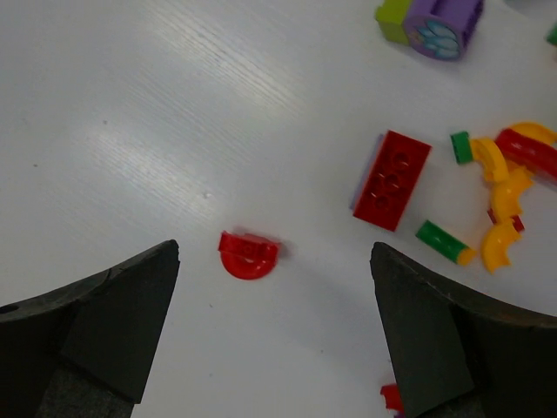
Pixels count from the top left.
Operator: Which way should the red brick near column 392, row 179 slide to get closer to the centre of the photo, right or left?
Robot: Left.
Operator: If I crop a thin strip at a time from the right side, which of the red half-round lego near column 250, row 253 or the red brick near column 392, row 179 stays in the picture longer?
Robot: The red half-round lego.
